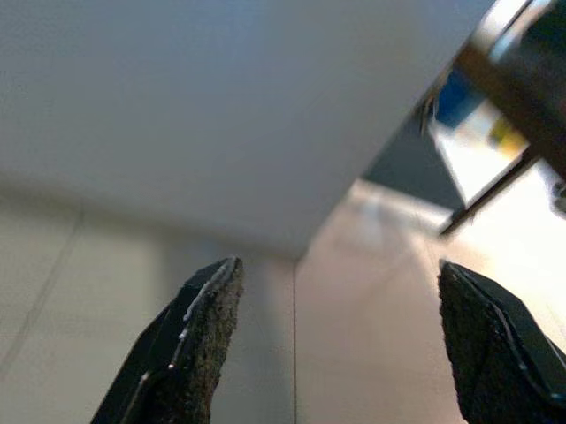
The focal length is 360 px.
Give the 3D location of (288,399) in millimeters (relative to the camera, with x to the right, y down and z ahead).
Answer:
(-8, 436, 835)

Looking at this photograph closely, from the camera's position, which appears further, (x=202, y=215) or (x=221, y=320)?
(x=202, y=215)

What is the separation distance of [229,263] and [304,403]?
85.2 centimetres

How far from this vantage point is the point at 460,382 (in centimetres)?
9.2

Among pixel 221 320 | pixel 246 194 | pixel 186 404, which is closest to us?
pixel 186 404

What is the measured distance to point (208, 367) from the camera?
85mm

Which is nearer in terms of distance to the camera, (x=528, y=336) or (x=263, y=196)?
(x=528, y=336)

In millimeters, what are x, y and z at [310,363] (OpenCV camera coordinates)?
(48, 385, 914)

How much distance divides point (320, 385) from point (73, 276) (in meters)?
0.644

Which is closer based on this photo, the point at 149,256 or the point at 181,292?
the point at 181,292

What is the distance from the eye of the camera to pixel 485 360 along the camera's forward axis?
8.1cm

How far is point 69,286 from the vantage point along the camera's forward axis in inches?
32.21

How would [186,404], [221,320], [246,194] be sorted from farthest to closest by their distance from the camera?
[246,194], [221,320], [186,404]

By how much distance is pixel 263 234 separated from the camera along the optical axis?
0.937 metres

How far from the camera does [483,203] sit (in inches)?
53.63

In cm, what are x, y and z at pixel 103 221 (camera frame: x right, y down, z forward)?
(-46.6, 2.3, 88.3)

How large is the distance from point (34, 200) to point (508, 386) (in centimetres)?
99.9

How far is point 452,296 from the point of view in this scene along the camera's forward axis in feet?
0.328

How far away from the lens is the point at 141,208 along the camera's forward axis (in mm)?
857

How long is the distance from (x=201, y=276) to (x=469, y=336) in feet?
0.229

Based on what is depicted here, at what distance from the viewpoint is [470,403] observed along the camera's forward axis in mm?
86

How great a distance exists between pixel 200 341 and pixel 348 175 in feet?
2.519
